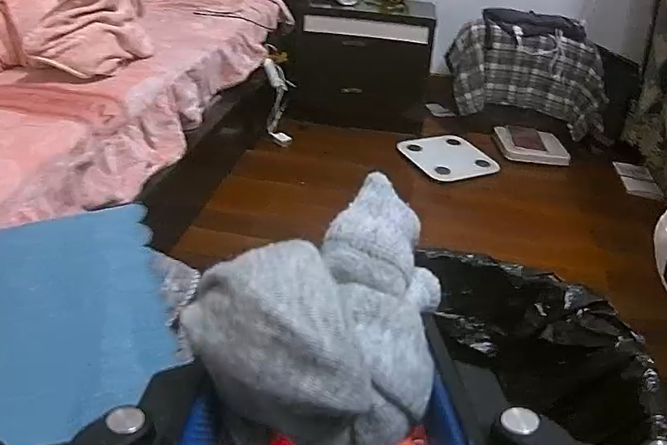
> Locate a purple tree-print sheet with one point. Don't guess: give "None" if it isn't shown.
None
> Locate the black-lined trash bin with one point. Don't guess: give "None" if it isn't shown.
557,325
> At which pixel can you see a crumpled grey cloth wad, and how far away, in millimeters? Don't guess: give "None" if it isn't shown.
322,333, 84 mm
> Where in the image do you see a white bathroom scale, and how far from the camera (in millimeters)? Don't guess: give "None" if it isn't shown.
447,159, 1719 mm
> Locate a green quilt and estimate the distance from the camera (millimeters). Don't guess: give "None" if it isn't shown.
None
